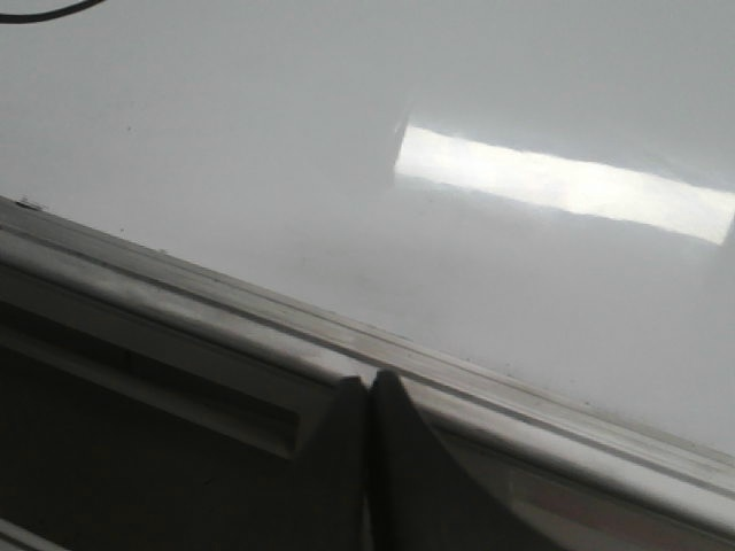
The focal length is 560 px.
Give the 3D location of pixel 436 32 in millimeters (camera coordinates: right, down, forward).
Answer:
(25, -90, 221)

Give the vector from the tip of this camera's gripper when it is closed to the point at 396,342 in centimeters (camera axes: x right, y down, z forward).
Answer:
(0.7, -0.7, 5.9)

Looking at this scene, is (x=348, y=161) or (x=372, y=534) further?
(x=348, y=161)

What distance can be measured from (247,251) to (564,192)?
11.6cm

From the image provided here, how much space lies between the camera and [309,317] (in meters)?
0.17

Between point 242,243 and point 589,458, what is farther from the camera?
point 242,243

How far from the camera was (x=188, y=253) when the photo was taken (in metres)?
0.20

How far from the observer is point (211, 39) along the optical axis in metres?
0.22

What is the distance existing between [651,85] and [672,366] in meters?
0.10

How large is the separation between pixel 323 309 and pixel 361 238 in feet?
0.10

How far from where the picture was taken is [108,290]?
0.18 m

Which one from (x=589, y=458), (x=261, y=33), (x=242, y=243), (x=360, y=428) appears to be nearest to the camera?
(x=360, y=428)

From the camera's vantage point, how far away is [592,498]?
5.88 inches

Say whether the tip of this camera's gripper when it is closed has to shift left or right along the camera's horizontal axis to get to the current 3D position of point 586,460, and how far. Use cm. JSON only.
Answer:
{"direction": "right", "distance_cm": 5.5}

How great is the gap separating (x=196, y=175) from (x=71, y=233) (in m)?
0.05

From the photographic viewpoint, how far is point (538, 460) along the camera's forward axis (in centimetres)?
15.0

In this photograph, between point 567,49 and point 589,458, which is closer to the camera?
point 589,458

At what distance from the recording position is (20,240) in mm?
188

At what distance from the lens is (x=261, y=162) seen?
0.21 m

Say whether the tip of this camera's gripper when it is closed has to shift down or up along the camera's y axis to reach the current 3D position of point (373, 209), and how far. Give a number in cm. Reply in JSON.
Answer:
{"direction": "up", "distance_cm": 5.1}

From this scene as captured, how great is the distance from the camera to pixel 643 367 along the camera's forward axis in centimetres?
18.7

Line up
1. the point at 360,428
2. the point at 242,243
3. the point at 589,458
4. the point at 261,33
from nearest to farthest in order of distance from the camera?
the point at 360,428 < the point at 589,458 < the point at 242,243 < the point at 261,33

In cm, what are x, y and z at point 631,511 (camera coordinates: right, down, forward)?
(6.8, 6.5, 14.8)

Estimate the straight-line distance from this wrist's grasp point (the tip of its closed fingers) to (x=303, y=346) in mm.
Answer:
55

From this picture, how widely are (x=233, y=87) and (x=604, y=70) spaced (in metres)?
0.14

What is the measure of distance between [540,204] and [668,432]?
85 millimetres

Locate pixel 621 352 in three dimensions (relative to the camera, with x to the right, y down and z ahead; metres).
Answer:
(0.083, 0.030, 0.188)
